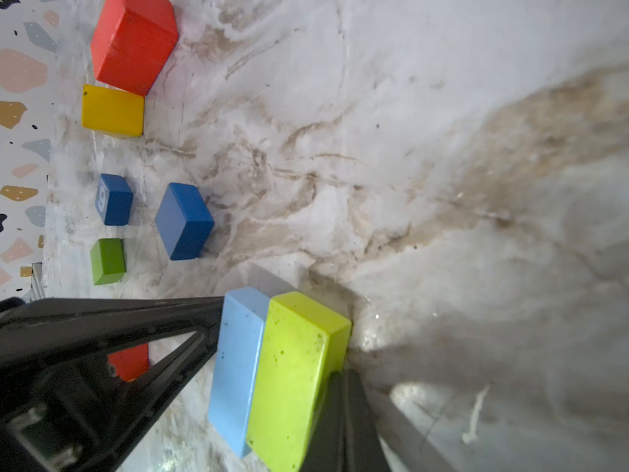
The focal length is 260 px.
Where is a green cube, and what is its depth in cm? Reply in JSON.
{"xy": [107, 253], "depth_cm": 22.2}
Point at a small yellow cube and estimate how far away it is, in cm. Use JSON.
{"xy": [112, 109], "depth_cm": 20.0}
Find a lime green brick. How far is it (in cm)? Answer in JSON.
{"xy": [306, 331], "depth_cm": 9.0}
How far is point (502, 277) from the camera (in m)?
0.071
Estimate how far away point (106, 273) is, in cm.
21.7
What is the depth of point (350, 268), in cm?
9.9
